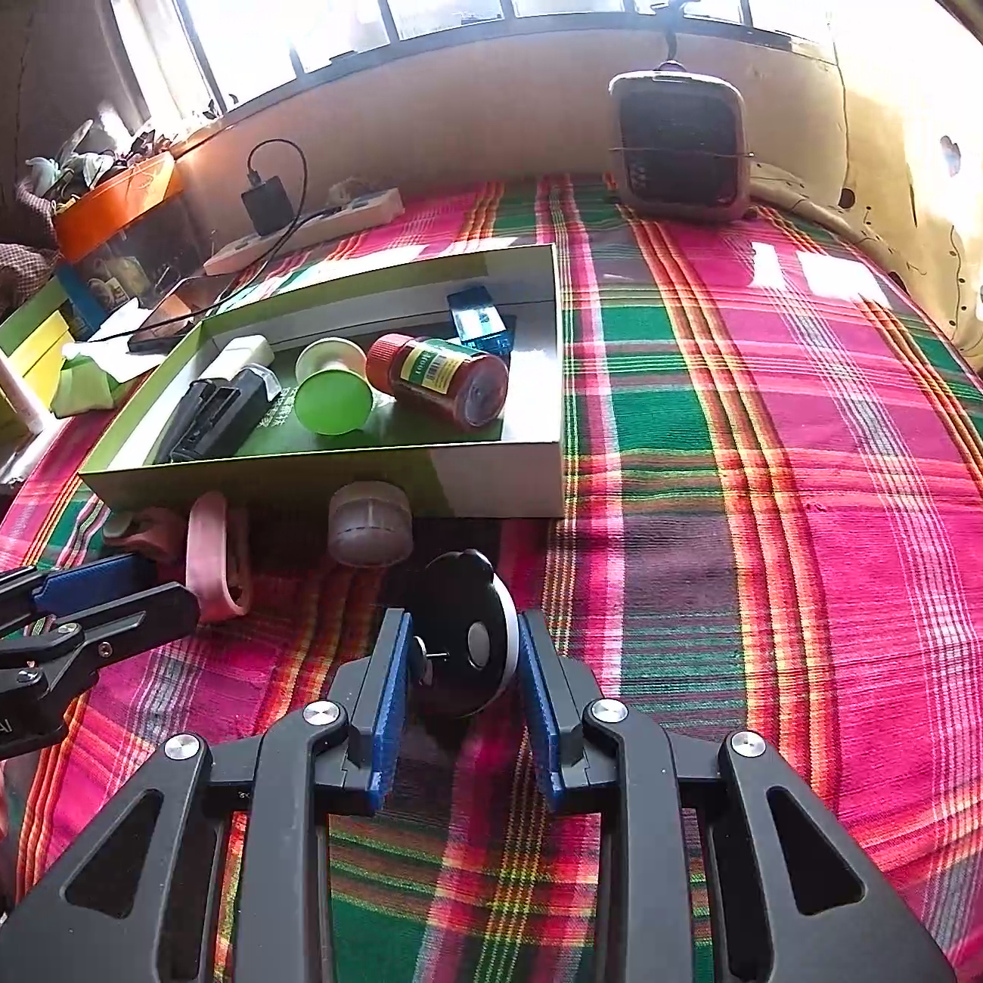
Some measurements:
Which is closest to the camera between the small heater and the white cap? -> the white cap
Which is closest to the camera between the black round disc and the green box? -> the black round disc
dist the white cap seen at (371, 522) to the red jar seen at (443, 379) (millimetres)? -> roughly 59 millimetres
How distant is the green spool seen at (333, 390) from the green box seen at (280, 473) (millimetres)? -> roughly 50 millimetres
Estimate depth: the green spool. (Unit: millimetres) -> roughly 185 millimetres
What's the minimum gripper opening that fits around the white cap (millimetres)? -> roughly 27 millimetres
